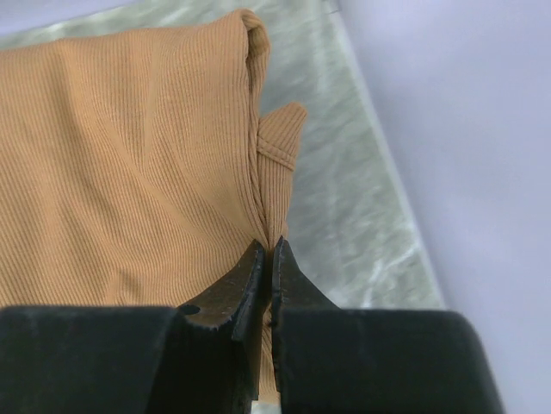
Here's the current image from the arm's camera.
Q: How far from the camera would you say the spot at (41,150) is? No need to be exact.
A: approx. 0.16 metres
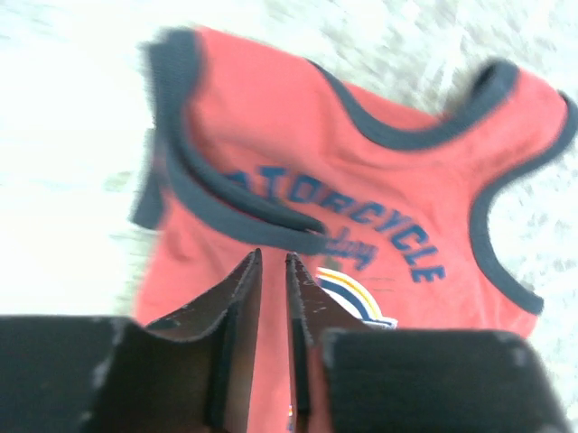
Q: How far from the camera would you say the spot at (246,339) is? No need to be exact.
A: approx. 0.10 metres
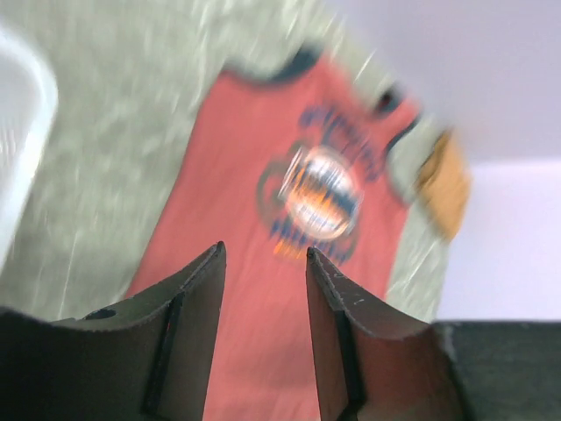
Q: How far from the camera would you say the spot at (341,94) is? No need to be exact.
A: approx. 0.54 metres
